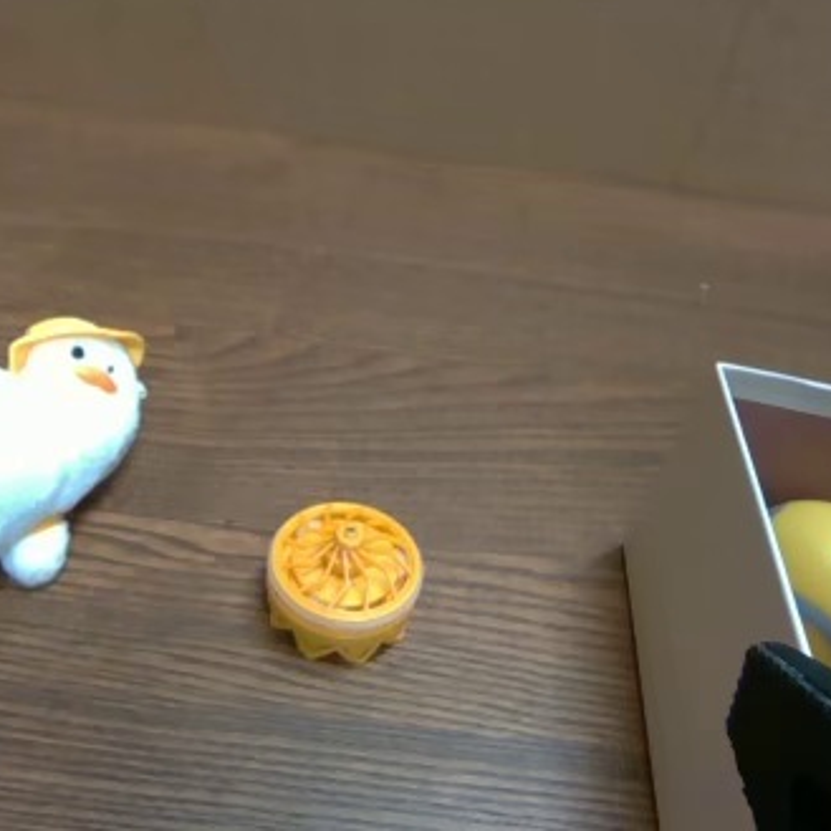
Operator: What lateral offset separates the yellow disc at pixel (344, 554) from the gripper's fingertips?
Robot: 0.2 cm to the right
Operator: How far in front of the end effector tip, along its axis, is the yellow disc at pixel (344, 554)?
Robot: 15.1 cm
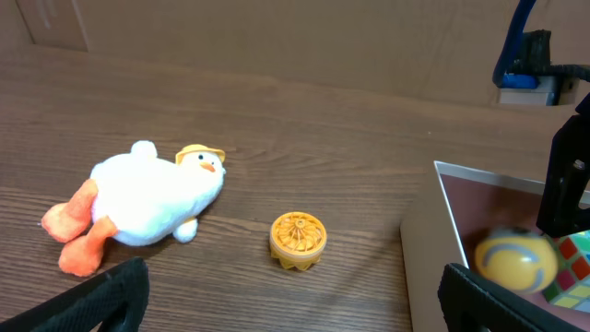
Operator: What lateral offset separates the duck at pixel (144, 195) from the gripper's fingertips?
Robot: 12.0 cm to the left
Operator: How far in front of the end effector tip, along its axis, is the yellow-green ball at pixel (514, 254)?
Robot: 11.5 cm
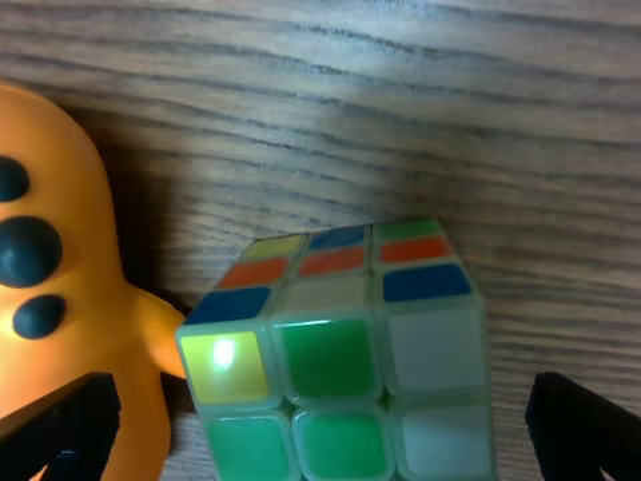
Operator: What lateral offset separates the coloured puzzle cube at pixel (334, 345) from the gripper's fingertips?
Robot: 0.3 cm to the right
